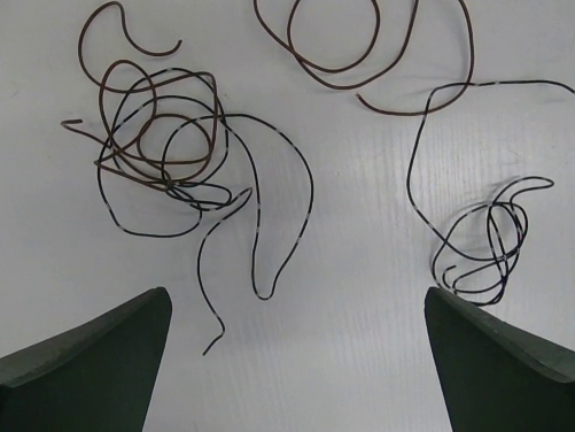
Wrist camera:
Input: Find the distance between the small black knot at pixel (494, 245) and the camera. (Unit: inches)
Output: 10.2
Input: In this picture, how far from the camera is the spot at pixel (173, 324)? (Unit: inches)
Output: 10.8
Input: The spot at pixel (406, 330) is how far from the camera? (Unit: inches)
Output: 10.5
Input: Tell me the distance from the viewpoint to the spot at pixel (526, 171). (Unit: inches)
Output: 10.0
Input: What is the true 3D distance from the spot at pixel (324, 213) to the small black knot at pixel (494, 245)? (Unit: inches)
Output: 4.0
